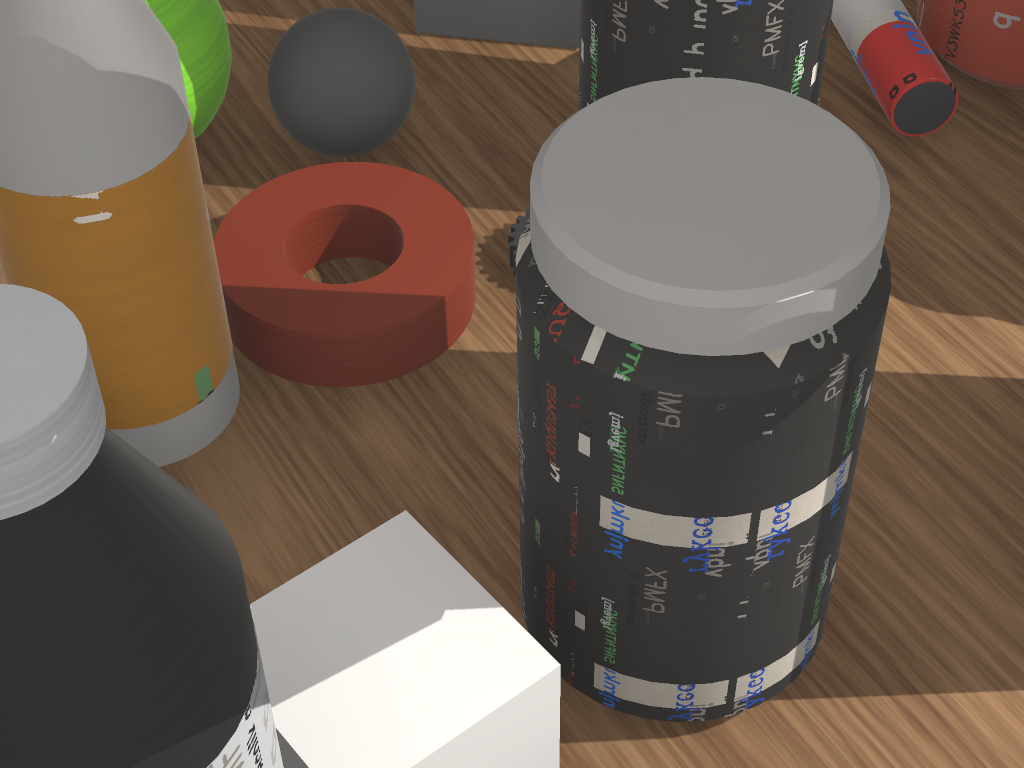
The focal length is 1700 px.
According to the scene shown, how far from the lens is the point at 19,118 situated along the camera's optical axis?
0.346 m

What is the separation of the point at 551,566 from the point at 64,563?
0.466 ft

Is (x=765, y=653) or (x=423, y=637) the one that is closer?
(x=423, y=637)

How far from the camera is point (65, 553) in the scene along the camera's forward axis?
0.722 feet

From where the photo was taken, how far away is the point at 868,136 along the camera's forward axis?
20.05 inches

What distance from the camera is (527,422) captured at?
12.90 inches

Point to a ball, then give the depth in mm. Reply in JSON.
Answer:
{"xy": [341, 82], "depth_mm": 474}

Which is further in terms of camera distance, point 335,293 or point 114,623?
point 335,293

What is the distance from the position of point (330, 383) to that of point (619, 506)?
0.463ft

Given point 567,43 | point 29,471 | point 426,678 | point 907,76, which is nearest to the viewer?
point 29,471

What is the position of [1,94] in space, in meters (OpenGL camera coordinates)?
(-0.103, 0.059, -0.345)

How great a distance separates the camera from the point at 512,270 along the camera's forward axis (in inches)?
18.49

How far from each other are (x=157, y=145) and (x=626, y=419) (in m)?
0.128

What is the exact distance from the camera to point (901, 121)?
0.503 metres

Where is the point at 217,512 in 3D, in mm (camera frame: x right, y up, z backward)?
(-71, -31, -410)

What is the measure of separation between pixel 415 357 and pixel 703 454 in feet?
0.502

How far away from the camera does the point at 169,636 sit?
0.764 feet

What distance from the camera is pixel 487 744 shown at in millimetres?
318
